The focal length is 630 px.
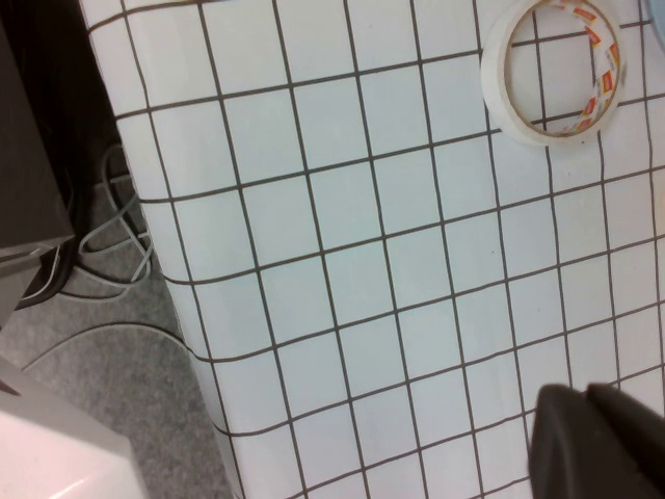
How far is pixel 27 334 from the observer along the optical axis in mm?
1190

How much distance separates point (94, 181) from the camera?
1158 mm

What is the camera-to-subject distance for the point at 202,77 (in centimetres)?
34.0

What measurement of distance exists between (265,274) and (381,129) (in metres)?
0.111

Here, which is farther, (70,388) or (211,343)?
(70,388)

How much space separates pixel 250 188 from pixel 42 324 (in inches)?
38.70

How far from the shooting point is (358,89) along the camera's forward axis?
0.366m

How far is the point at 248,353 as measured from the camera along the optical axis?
0.376 m

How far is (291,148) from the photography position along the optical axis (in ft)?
1.183

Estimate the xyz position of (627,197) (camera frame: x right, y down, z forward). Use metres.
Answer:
(0.207, -0.041, 0.432)

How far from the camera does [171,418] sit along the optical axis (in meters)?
1.288

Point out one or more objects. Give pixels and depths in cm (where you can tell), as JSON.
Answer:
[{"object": "floor", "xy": [105, 239], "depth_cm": 120.0}, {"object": "tape ring", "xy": [553, 68]}]

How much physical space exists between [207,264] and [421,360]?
15.3 cm

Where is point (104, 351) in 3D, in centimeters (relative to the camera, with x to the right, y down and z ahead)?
(-42.8, 18.6, 123.0)

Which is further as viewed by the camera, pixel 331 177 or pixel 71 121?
pixel 71 121

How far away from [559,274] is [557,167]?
72mm

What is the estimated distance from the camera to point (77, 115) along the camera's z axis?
1.126 meters

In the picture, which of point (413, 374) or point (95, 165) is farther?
point (95, 165)
